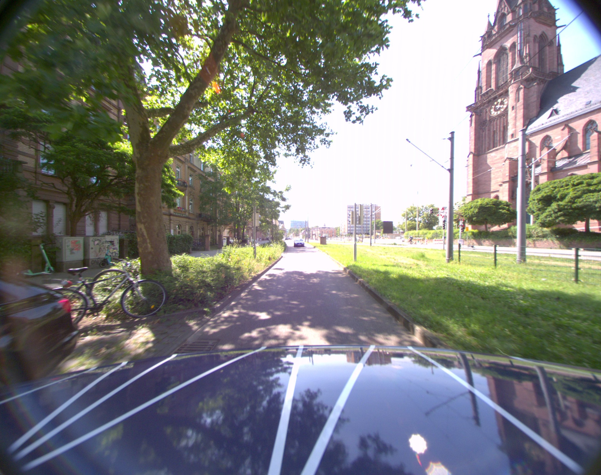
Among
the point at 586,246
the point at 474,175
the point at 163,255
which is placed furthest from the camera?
the point at 474,175

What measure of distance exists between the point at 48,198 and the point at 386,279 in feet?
65.7

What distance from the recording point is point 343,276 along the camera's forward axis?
8.80 meters

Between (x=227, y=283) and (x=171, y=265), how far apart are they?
1.86m

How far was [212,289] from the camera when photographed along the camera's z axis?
16.2 ft

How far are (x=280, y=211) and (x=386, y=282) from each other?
30.5 metres

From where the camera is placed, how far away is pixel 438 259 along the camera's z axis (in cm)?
1457

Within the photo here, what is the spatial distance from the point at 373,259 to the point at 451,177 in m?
6.58

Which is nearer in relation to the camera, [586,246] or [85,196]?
[85,196]

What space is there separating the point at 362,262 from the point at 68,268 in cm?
1351

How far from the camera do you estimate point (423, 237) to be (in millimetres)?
49767

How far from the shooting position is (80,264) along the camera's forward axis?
903 cm

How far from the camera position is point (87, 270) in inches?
367

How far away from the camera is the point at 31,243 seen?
7.57 meters

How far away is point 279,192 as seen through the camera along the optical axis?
36.5 metres

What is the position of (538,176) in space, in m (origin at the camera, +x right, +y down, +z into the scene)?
(38.22, -10.19, 33.98)

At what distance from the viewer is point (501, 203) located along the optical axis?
106 ft

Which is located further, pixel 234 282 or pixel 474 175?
pixel 474 175

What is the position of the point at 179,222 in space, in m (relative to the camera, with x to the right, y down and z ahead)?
(-15.81, -2.29, 27.35)

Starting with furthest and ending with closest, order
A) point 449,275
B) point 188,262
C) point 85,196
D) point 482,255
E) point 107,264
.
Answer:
point 482,255 → point 85,196 → point 107,264 → point 449,275 → point 188,262

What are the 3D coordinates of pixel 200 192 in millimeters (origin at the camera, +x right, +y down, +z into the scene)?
(-16202, -7580, 33926)

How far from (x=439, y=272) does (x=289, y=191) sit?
3086 cm
